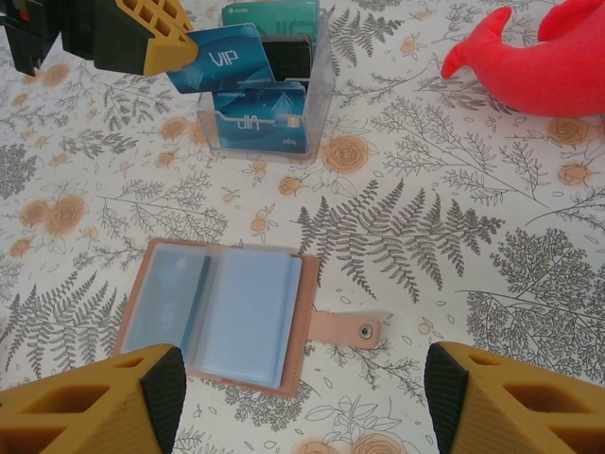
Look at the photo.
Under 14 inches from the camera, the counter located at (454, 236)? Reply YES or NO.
YES
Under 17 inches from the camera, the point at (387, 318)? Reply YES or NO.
YES
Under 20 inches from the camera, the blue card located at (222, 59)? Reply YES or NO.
YES
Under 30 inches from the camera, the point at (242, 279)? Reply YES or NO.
YES
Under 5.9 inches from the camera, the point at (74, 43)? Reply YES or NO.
NO
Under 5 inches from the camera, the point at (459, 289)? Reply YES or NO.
NO
